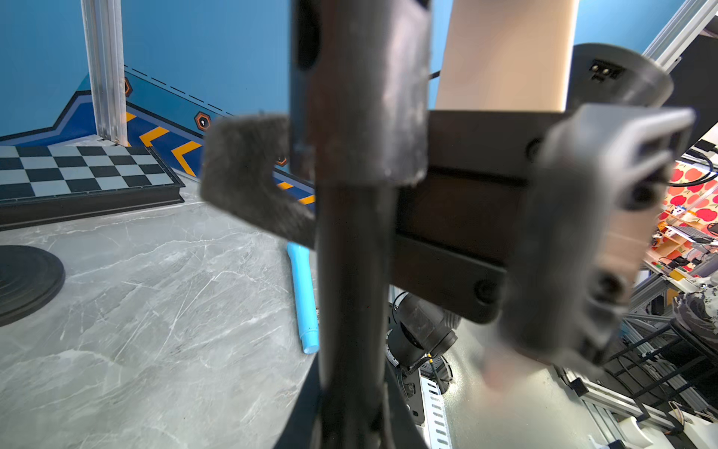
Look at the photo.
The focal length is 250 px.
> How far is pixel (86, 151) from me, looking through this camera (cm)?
47.6 cm.
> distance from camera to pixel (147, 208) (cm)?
48.2 cm.
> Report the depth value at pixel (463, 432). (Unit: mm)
399 mm.
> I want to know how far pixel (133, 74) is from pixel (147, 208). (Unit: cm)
33.1 cm.
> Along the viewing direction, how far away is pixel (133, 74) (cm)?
58.0 cm.
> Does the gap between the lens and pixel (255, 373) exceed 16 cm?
Yes.
